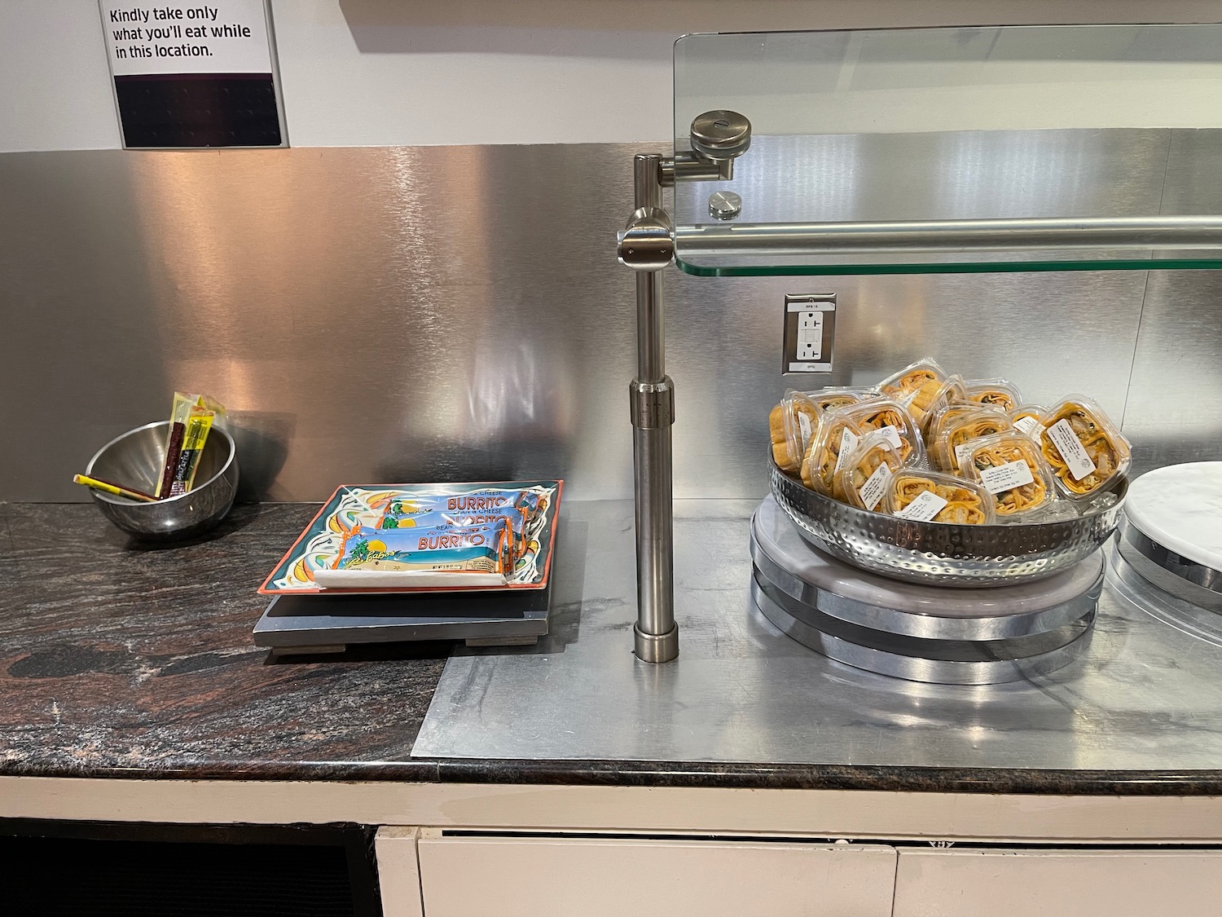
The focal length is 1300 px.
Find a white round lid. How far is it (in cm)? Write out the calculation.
Position in the image: (913, 594)
Endpoints: (757, 543), (1077, 597)
Apparent size = sqrt((1077 - 757)**2 + (597 - 543)**2) = 325 px
Real size ~ 36.5 cm
Distance from the camera = focal length * real size / apparent size = 1300 * 36.5 / 325 = 146.0 cm
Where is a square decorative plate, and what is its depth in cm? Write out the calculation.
Position in the image: (423, 515)
Endpoints: (288, 549), (555, 515)
Apparent size = sqrt((555 - 288)**2 + (549 - 515)**2) = 269 px
Real size ~ 35.1 cm
Distance from the camera = focal length * real size / apparent size = 1300 * 35.1 / 269 = 169.6 cm
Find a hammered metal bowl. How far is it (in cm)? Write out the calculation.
Position in the image: (942, 540)
Endpoints: (786, 513), (1094, 550)
Apparent size = sqrt((1094 - 786)**2 + (550 - 513)**2) = 310 px
Real size ~ 33.8 cm
Distance from the camera = focal length * real size / apparent size = 1300 * 33.8 / 310 = 141.7 cm
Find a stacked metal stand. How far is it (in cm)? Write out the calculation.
Position in the image: (920, 614)
Endpoints: (752, 584), (1089, 641)
Apparent size = sqrt((1089 - 752)**2 + (641 - 584)**2) = 342 px
Real size ~ 38.3 cm
Distance from the camera = focal length * real size / apparent size = 1300 * 38.3 / 342 = 145.6 cm
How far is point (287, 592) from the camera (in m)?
1.513
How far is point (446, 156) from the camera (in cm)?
171.5
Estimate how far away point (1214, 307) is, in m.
1.729
